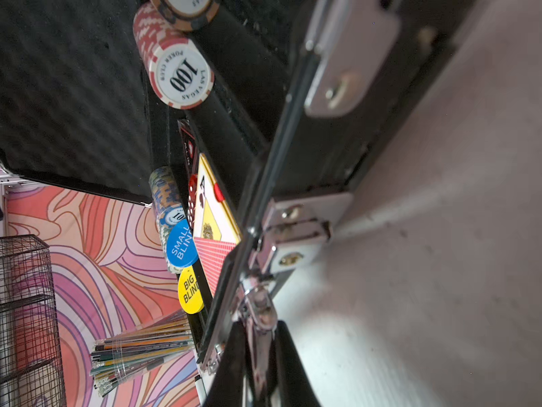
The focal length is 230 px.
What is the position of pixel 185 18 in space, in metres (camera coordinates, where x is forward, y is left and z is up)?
(0.107, 0.041, 0.083)

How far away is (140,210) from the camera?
694 millimetres

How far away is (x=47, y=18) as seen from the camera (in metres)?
0.186

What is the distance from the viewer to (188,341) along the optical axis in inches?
18.24

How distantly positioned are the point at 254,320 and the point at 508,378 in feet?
0.226

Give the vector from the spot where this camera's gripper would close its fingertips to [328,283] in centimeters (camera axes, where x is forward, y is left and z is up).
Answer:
(1.2, -3.1, 1.6)

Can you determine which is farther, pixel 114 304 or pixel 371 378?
pixel 114 304

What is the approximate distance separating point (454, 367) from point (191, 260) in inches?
8.35

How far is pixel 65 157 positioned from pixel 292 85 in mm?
341

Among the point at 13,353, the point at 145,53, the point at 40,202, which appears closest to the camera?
the point at 145,53

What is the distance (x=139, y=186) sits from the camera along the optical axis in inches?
12.01

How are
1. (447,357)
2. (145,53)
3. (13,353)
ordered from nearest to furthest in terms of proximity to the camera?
1. (447,357)
2. (145,53)
3. (13,353)

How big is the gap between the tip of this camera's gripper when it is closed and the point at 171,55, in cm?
13.2

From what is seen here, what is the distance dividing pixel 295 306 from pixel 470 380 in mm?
79

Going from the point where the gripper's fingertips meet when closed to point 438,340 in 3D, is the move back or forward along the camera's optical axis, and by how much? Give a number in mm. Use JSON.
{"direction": "back", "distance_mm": 24}

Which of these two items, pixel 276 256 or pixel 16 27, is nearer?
pixel 276 256

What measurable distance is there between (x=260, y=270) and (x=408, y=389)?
6.3 centimetres

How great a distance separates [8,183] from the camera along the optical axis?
0.545 m

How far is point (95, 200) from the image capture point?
0.637 m

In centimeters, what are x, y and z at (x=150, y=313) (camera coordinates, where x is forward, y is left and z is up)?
(61.2, 33.6, -28.3)

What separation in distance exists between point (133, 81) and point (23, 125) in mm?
143

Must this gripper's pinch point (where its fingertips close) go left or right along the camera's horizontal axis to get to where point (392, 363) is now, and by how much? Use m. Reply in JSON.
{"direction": "right", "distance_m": 0.049}

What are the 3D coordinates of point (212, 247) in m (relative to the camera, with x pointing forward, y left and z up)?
(0.145, 0.038, -0.026)

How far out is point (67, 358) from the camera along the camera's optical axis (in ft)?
1.636

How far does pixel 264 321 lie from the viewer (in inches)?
3.26

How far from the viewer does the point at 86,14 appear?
0.190m

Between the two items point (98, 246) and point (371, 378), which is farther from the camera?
point (98, 246)
